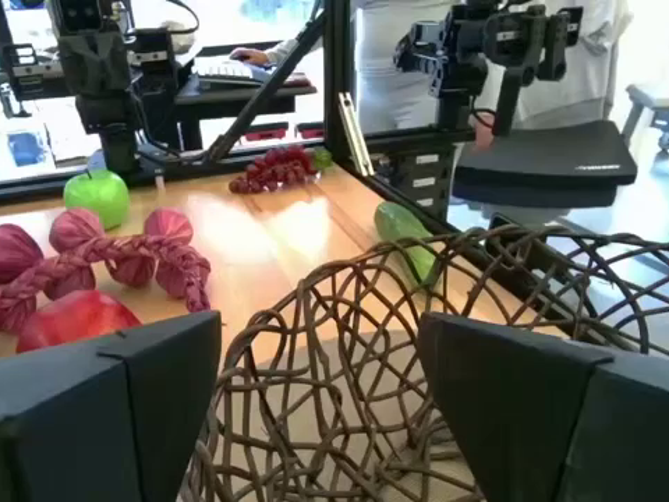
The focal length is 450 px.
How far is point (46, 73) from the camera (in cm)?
51.3
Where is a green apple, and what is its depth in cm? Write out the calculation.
Position in the image: (96, 190)
Edges: (71, 179), (127, 211)
Size in pixels = √((127 - 71)² + (211 - 179)²) = 64 px
True size ≈ 7.8 cm
Distance = focal length · true size / size in pixels = 450 · 7.8 / 64 = 54.8 cm
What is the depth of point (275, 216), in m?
0.590
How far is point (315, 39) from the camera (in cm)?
68.3
